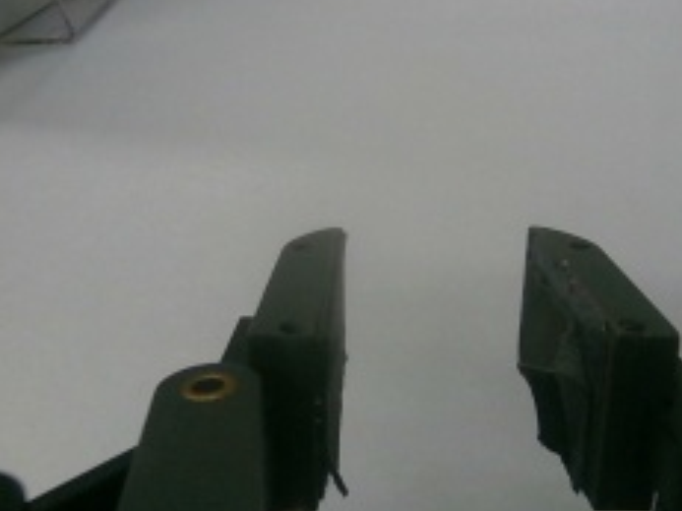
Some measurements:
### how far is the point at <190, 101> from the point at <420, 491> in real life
The estimated distance from the point at <190, 101> to the point at <420, 491> is 18.9 cm.

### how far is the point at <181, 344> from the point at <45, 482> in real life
The estimated distance from the point at <181, 344> to the point at <45, 482> is 4.6 cm.

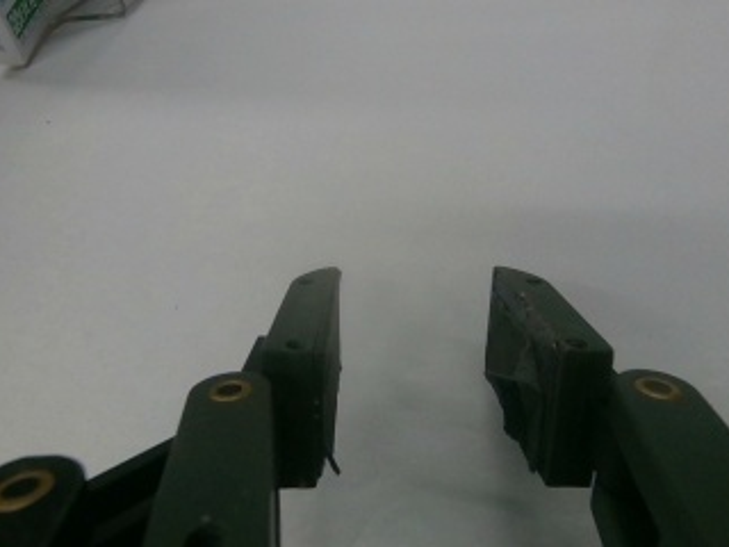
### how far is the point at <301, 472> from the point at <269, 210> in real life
The estimated distance from the point at <301, 472> to the point at <269, 210> is 10.8 cm.

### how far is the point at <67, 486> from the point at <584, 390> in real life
The estimated distance from the point at <67, 486> to the point at <584, 390> is 6.6 cm.

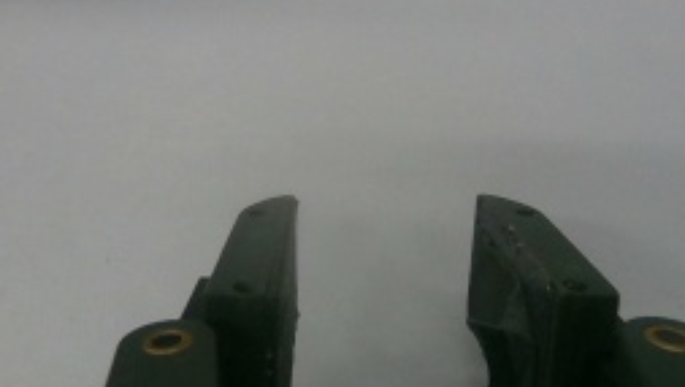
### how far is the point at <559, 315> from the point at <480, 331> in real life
The estimated distance from the point at <559, 315> to the point at <480, 331> is 4.0 cm.

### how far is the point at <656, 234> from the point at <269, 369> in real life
The estimated distance from the point at <656, 234> to the point at <269, 369> is 9.2 cm.

